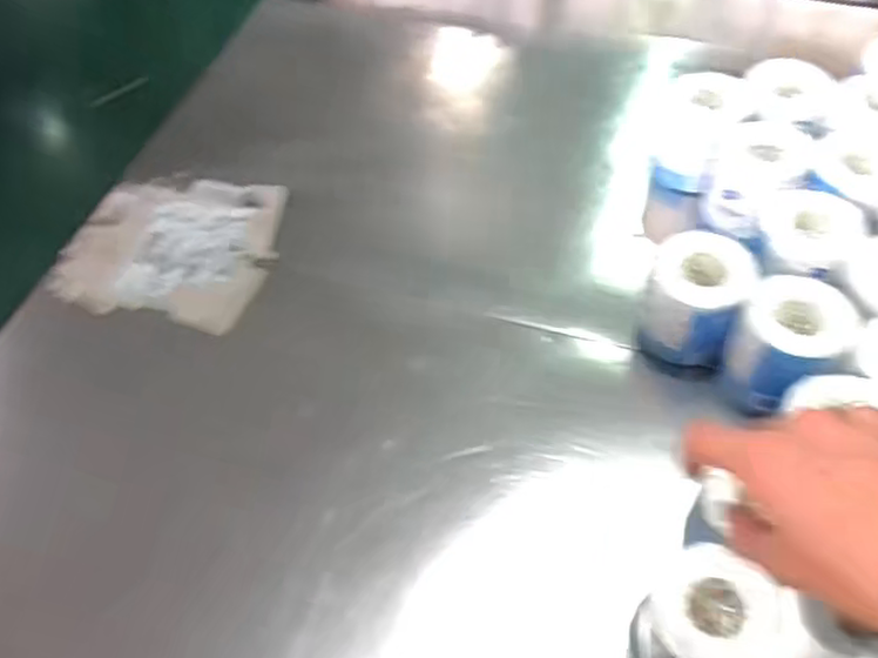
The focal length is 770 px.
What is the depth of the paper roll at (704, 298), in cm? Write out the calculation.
Opposite edges: (716, 233), (674, 365)
Physical size ≈ 14.5 cm
Apparent size = sqrt((716 - 674)^2 + (365 - 233)^2) = 139 px
Distance from the camera = focal length * physical size / apparent size = 770 * 14.5 / 139 = 80.3 cm
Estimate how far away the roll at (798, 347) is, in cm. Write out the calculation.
Opposite edges: (826, 283), (742, 411)
Physical size ≈ 15.2 cm
Apparent size = sqrt((826 - 742)^2 + (411 - 283)^2) = 153 px
Distance from the camera = focal length * physical size / apparent size = 770 * 15.2 / 153 = 76.5 cm
